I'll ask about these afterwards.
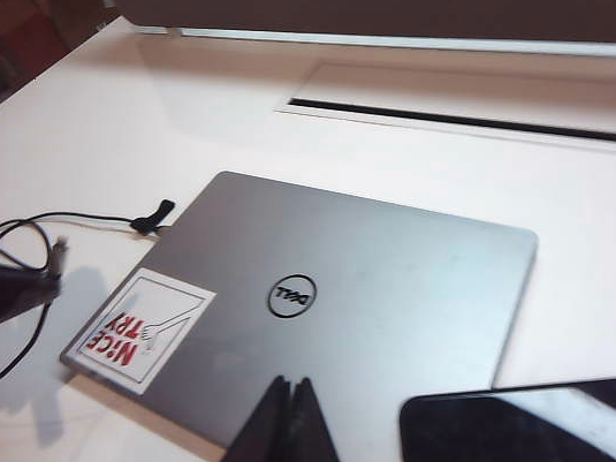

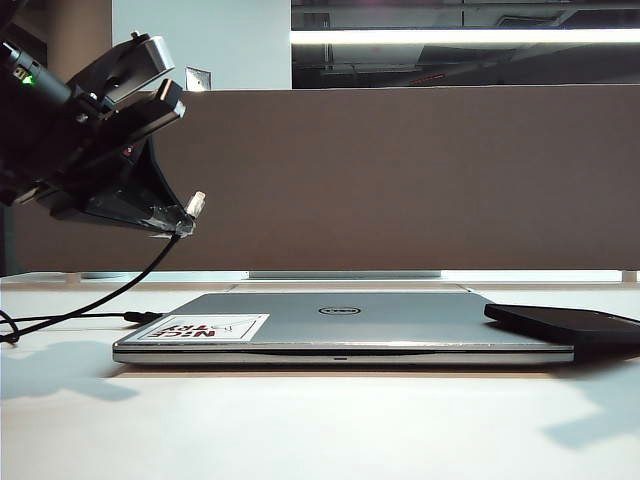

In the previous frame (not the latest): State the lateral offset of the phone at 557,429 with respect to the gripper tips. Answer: right by 13.0 centimeters
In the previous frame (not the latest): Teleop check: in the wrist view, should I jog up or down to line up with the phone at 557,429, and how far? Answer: down by 19.2 centimeters
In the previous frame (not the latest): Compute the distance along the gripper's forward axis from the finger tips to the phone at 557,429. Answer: 13.0 centimeters
